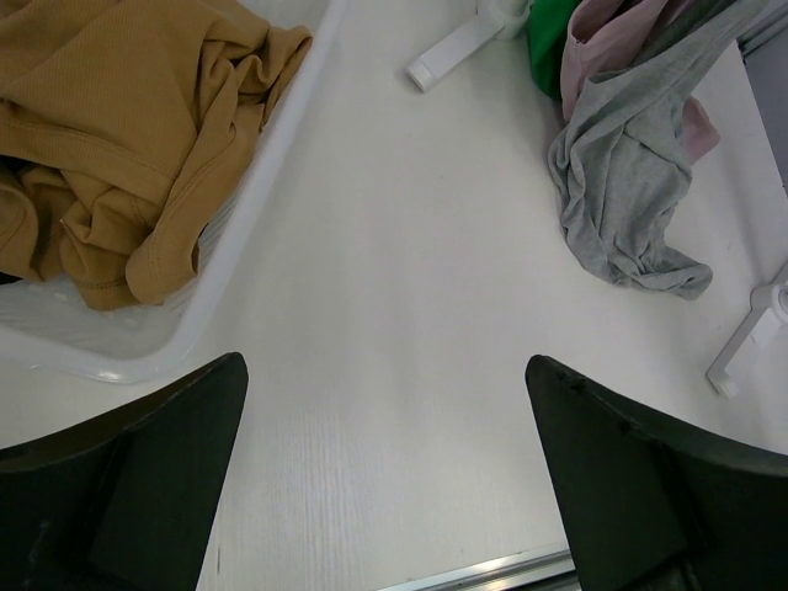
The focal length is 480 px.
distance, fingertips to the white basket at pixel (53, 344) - 18.5 cm
